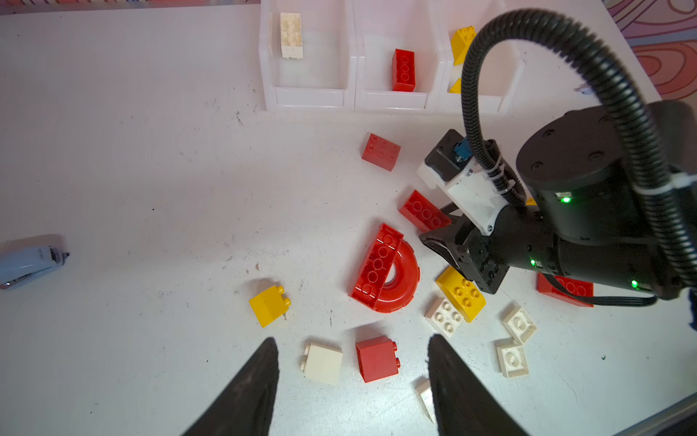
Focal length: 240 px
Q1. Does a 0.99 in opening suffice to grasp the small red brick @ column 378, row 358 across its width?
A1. no

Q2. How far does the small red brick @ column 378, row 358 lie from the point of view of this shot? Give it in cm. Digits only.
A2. 26.8

